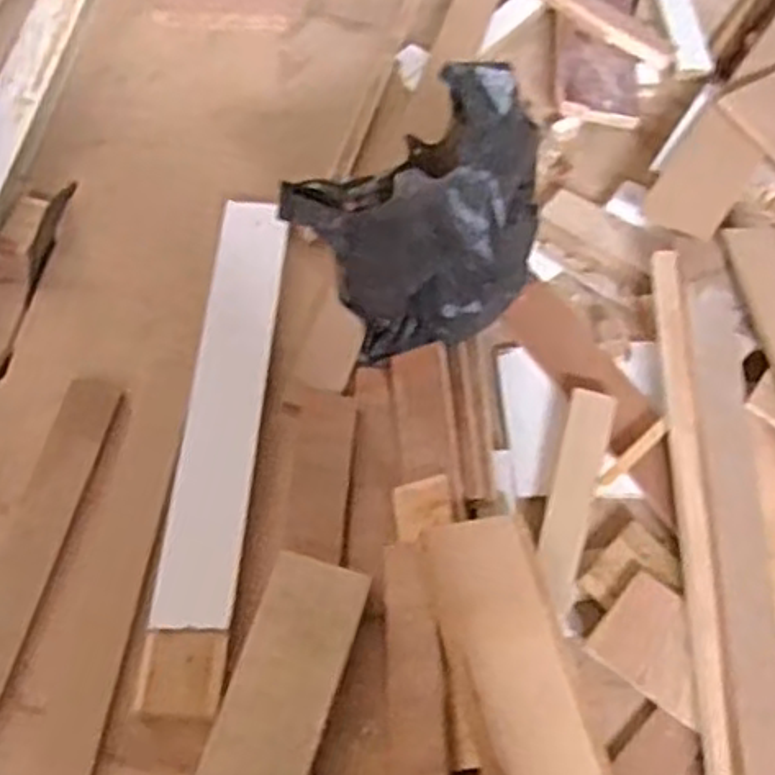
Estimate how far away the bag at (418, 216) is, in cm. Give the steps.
Edge pixels: (280, 218), (519, 87)
Physical size ≈ 23.2 cm
Size in the image = √((519 − 280)² + (218 − 87)²) = 273 px
Focal length ≈ 940 px
Depth = focal length × physical size / size in the image = 940 × 23.2 / 273 = 79.9 cm
